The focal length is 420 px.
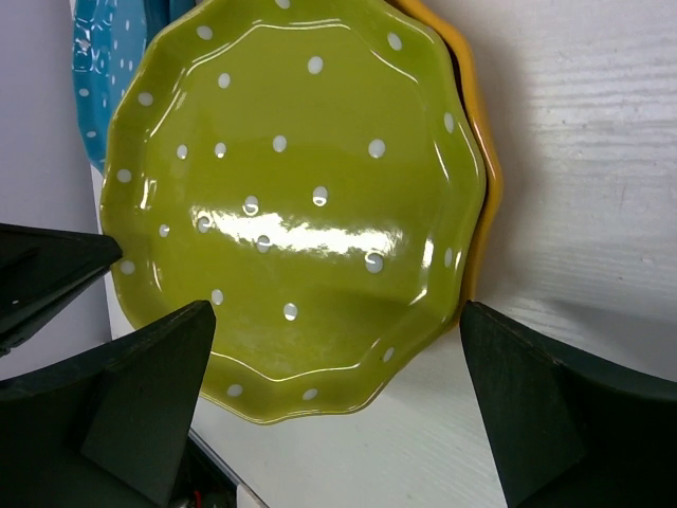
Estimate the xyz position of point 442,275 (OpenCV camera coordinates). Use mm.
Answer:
(39, 9, 152)

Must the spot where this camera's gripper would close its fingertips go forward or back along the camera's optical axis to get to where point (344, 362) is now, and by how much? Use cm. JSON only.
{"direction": "forward", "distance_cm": 2.9}

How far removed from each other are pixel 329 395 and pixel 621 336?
11.0 cm

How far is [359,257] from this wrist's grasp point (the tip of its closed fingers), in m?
0.03

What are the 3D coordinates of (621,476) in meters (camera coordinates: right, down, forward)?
(0.045, 0.035, 0.064)

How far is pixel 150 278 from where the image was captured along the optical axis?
224mm

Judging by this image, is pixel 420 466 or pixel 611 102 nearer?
pixel 611 102

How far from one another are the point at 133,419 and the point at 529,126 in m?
0.16

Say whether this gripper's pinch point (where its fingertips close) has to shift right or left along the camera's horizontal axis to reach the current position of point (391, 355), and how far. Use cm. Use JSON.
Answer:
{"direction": "right", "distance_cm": 2.2}

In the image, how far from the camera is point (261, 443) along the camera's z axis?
1.099 ft

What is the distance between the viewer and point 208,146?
210 mm

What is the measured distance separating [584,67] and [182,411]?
16.9cm

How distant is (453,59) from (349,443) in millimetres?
218

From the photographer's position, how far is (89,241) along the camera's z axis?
0.21m

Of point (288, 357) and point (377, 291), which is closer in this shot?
point (377, 291)

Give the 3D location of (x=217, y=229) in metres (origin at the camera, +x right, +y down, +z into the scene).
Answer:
(-0.059, -0.012, 0.210)

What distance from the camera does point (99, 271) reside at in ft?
0.70

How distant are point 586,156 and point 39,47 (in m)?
0.65

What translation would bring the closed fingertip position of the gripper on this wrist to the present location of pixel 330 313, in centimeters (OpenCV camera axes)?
(-0.2, 0.6, 3.2)

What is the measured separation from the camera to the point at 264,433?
328 mm

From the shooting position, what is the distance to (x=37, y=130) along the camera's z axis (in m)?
0.54

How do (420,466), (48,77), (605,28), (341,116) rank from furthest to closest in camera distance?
(48,77) > (420,466) > (341,116) > (605,28)

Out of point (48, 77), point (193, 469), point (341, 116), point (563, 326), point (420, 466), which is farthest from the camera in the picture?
point (48, 77)

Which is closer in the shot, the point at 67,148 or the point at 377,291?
the point at 377,291

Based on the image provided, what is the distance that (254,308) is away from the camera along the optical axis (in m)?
0.20

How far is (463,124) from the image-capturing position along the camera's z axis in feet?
0.47

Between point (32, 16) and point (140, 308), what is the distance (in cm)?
52.3
